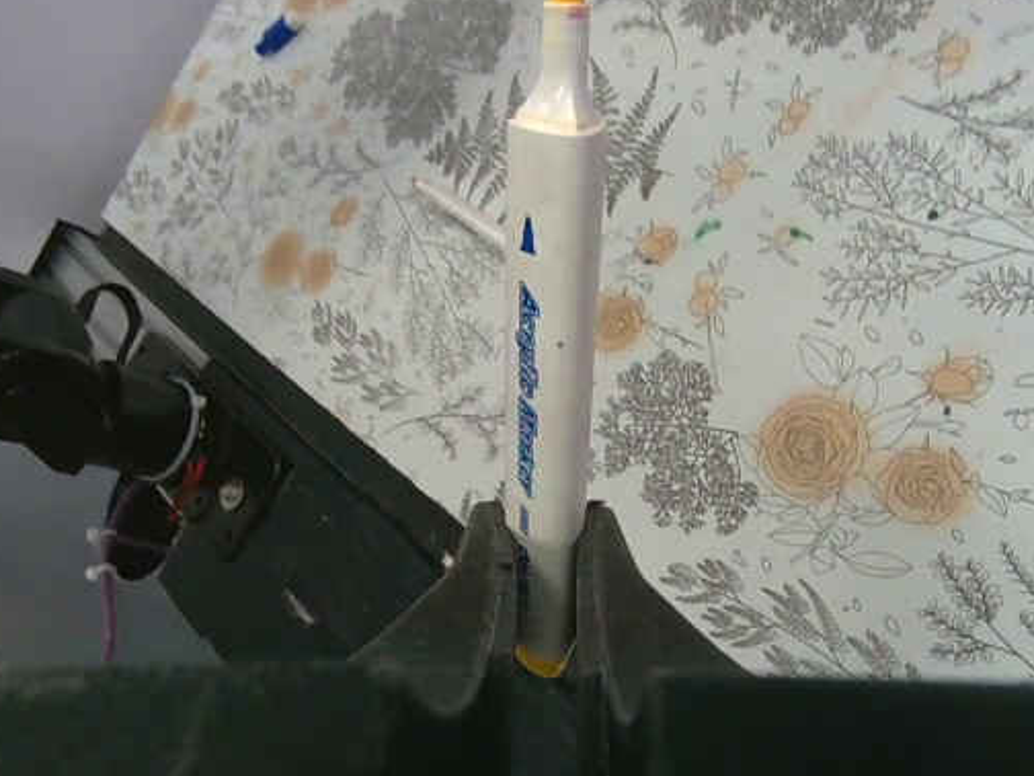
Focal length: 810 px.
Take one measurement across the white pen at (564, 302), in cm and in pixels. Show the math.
Actual size: about 1.2 cm
Endpoints: (508, 301), (596, 303)
Apparent size = sqrt((596 - 508)^2 + (303 - 301)^2) = 88 px
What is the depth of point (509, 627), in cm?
9.3
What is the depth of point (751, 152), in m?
0.34
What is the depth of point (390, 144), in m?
0.48
